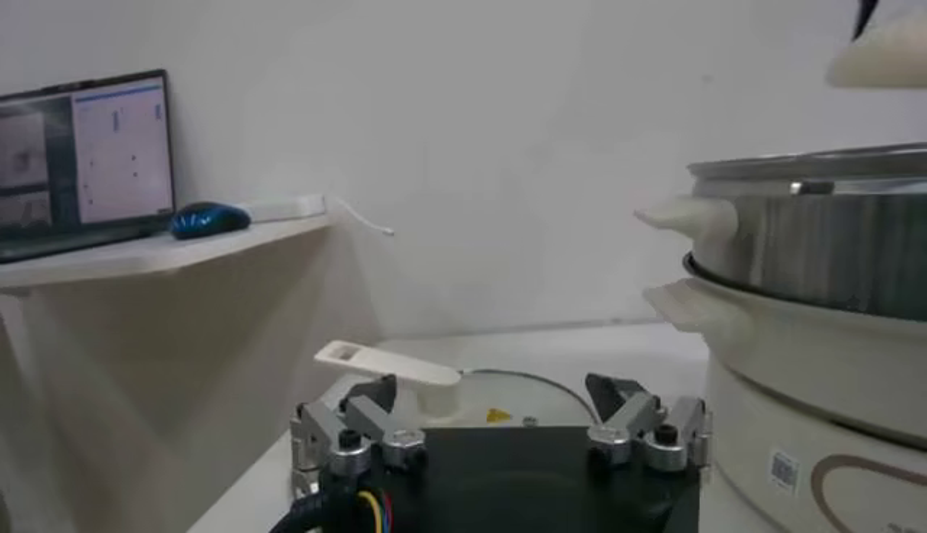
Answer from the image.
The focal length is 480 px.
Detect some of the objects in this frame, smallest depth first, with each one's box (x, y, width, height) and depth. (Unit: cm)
- white electric steamer pot: [637, 145, 290, 387], 23.5 cm
- blue computer mouse: [169, 201, 82, 39], 54.9 cm
- white power strip: [236, 194, 90, 29], 70.7 cm
- black laptop: [0, 71, 175, 191], 85.7 cm

